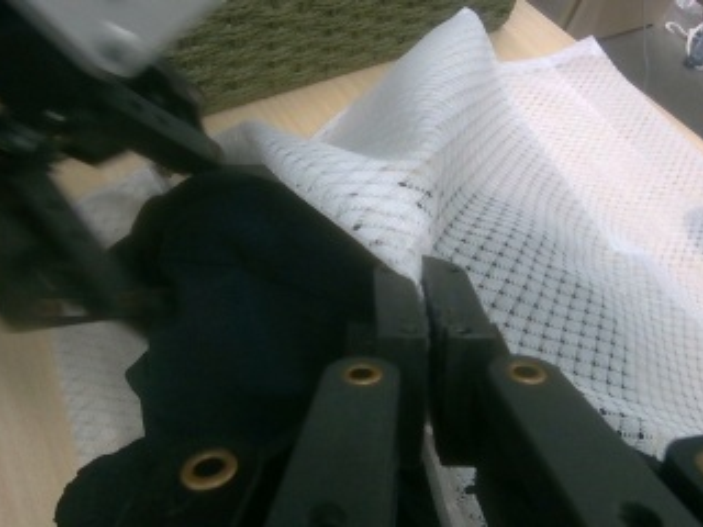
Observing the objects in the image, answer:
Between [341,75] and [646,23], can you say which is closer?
[341,75]

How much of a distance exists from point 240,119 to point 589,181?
235 mm

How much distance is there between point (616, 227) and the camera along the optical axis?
29.1cm

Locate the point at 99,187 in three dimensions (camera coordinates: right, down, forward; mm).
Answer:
(-139, -42, 270)

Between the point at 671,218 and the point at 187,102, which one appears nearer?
the point at 187,102

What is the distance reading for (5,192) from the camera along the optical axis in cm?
13.4

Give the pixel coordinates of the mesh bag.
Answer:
(585,198)

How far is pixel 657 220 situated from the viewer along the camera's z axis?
30.0 centimetres

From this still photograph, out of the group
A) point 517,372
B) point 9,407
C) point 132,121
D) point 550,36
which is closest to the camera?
point 517,372

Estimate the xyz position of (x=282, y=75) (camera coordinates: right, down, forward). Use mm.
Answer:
(-46, -126, 320)

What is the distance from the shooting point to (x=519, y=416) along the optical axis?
0.060 meters

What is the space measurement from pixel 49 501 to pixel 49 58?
0.161 m

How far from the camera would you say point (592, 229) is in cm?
27.6

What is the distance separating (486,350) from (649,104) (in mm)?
371

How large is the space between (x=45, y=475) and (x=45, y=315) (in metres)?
0.092

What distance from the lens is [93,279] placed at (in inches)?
5.43

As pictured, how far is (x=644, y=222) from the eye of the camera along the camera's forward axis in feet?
0.978

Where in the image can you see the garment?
[236,286]

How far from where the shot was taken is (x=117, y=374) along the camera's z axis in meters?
0.213
